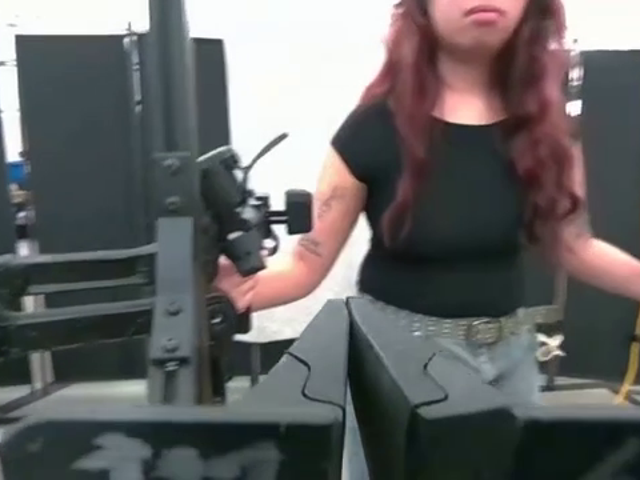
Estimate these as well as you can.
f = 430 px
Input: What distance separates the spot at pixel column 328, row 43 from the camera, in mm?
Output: Roughly 2143 millimeters
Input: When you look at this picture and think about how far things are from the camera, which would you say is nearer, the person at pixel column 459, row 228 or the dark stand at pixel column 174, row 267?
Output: The dark stand
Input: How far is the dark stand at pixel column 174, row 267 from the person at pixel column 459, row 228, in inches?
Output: Roughly 23.0 inches
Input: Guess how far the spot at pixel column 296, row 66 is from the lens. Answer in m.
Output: Roughly 2.152 meters
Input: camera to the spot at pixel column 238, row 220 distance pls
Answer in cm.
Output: Roughly 52.1 centimeters
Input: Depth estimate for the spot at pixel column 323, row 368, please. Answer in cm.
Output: Roughly 6.8 centimeters
